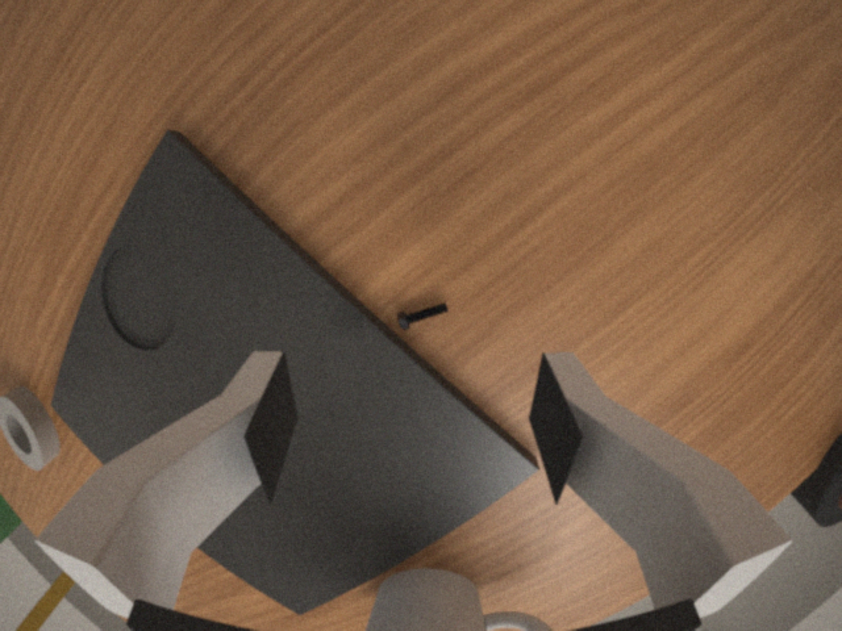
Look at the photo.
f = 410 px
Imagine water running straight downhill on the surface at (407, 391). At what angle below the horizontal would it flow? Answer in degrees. ~0 deg
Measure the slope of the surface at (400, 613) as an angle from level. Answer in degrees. ~84 deg
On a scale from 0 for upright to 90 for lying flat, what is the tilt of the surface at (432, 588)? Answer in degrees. ~7 deg
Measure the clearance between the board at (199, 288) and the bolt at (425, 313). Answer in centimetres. ~0.4 centimeters
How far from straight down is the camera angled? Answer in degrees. ~17 deg
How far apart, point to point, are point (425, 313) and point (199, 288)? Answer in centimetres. ~9.0 centimeters
